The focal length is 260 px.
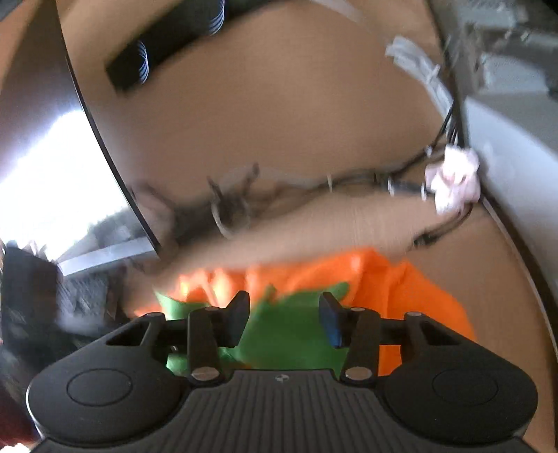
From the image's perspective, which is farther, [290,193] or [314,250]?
[290,193]

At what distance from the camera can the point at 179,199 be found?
46.6 cm

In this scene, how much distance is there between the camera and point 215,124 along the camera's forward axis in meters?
0.36

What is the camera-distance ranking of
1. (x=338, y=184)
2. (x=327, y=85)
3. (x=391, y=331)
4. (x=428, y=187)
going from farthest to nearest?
(x=338, y=184)
(x=327, y=85)
(x=428, y=187)
(x=391, y=331)

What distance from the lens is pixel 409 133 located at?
32.0cm

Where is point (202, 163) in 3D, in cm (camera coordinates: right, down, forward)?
(-13.1, -12.2, 40.9)

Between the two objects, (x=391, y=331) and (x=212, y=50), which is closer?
(x=391, y=331)

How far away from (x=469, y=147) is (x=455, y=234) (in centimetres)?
10.9

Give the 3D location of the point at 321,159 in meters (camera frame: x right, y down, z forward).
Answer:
(0.059, -0.116, 0.373)

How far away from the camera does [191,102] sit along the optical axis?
0.34 m

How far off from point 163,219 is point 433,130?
49.6 centimetres

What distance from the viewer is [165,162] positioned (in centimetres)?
41.7

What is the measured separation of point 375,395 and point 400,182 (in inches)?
12.31

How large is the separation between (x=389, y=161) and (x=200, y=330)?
35.9 cm

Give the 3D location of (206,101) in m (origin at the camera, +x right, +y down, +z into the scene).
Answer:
(-0.111, -0.202, 0.341)

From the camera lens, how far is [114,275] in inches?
15.75

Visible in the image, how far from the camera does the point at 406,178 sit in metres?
0.31

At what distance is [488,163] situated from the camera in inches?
7.89

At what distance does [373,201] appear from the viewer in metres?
0.32

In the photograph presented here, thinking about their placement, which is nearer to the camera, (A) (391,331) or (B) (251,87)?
(A) (391,331)

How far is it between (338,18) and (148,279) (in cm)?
48.5

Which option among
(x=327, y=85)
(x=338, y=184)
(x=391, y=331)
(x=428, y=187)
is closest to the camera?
(x=391, y=331)

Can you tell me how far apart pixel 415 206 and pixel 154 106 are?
0.41 m
